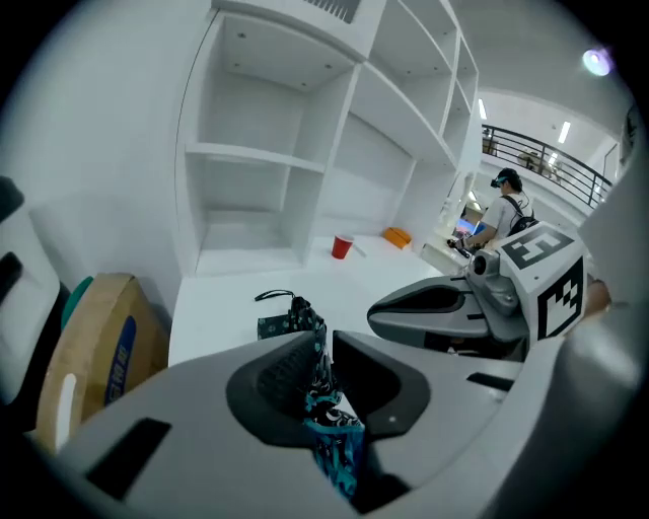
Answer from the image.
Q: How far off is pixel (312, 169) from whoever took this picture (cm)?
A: That's 28.7 cm.
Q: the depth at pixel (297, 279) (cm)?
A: That's 38.9 cm.
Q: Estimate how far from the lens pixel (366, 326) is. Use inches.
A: The camera is 12.5 in from pixel (366, 326).
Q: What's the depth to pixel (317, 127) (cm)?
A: Pixel (317, 127) sits about 30.5 cm away.
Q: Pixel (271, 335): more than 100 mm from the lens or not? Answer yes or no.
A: yes
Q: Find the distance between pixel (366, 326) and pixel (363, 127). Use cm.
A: It's about 71.2 cm.
